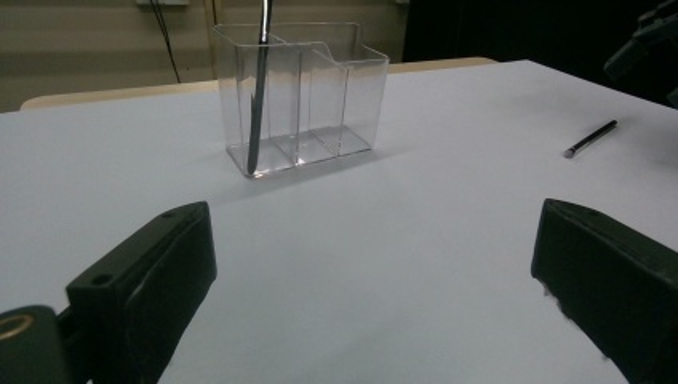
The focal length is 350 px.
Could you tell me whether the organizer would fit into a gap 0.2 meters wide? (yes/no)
Yes
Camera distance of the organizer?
About 0.267 meters from the camera.
